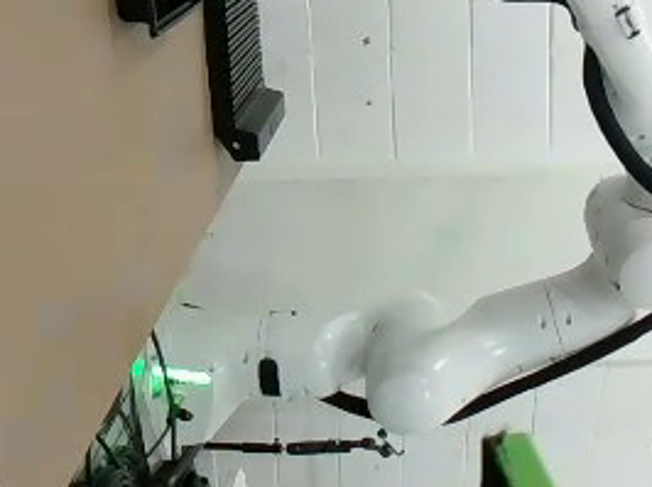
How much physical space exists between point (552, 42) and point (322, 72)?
552mm

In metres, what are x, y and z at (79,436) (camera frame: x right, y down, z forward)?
(-0.156, 0.125, 0.544)

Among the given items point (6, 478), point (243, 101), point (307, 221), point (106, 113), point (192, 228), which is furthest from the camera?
point (307, 221)

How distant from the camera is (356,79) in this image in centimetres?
208.0

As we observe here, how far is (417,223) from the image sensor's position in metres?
2.186

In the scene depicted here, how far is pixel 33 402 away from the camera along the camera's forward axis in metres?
0.476

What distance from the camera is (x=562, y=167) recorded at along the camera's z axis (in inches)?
82.59

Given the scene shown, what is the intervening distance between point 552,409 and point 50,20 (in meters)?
2.093

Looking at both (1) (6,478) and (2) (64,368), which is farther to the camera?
(2) (64,368)

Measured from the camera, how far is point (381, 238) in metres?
2.212

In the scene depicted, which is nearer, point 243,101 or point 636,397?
point 243,101

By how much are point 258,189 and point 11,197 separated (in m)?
1.761

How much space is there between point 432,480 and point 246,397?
151.2 centimetres

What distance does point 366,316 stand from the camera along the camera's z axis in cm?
114.6

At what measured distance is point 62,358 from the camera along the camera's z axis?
1.704 ft

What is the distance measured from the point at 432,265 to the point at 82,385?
1724mm

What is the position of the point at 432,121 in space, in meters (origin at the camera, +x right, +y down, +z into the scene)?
(0.257, -0.291, 2.098)

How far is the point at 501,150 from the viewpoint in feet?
6.899

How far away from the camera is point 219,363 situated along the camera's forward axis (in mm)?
1093

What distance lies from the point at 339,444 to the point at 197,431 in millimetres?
1171

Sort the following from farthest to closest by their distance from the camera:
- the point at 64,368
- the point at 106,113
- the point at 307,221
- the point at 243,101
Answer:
the point at 307,221 → the point at 243,101 → the point at 106,113 → the point at 64,368

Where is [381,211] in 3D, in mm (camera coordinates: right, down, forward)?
(137, -78, 2187)

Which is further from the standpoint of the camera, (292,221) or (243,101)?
(292,221)
